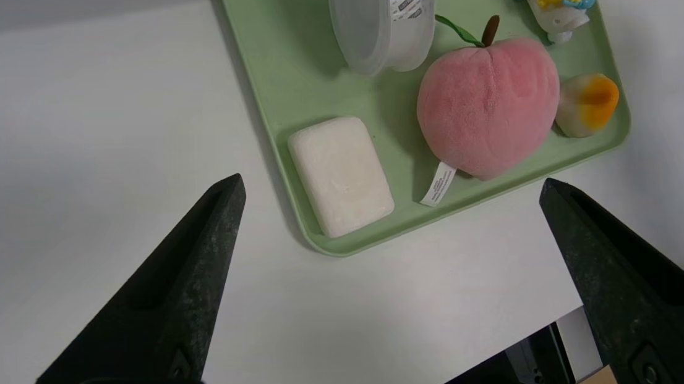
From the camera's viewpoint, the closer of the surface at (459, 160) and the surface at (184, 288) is the surface at (184, 288).
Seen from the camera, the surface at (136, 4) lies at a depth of thirty centimetres.
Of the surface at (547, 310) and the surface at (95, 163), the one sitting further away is the surface at (547, 310).
